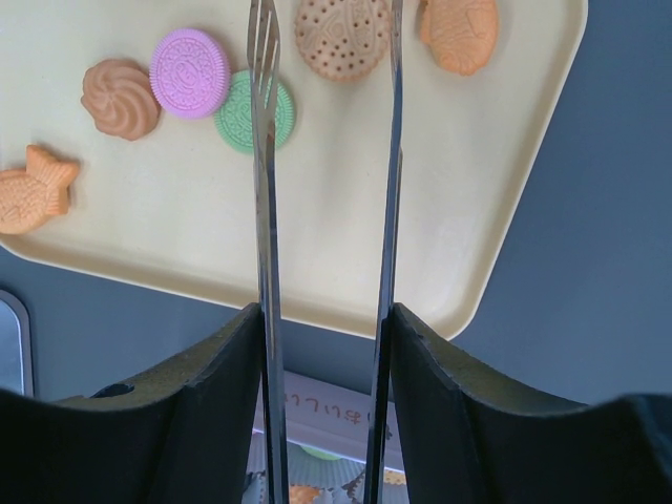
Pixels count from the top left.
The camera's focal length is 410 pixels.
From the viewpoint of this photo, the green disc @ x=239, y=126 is 223mm away.
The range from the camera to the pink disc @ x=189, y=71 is 211mm.
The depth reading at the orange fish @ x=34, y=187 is 232mm.
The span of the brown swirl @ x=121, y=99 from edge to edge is 37mm.
